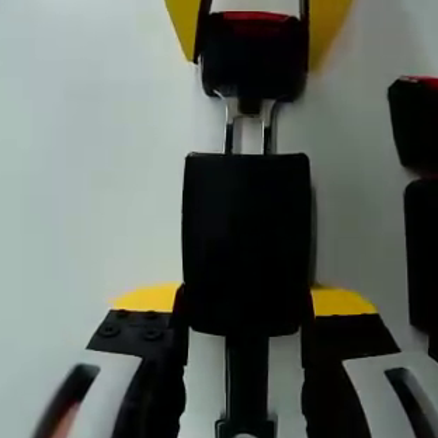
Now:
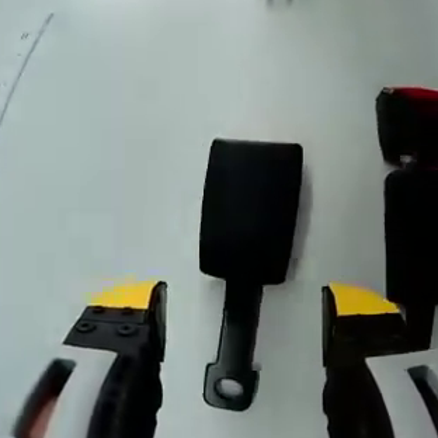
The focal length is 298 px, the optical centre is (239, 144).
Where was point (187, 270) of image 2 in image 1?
hidden
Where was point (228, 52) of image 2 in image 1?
hidden
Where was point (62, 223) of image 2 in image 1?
[13, 258]
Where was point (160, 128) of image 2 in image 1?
[121, 133]
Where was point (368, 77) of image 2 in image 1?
[375, 64]
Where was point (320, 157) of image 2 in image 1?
[329, 165]
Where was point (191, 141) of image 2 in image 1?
[162, 148]
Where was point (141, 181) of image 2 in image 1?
[101, 204]
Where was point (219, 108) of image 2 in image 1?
[196, 104]
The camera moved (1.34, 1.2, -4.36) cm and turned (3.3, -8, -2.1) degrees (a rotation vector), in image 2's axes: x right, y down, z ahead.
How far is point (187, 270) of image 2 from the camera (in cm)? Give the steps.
Same point in image 1: hidden, so can't triangulate
Depth: about 16.2 cm
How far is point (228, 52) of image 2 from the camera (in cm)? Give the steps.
Same point in image 1: hidden, so can't triangulate
Depth: about 22.1 cm
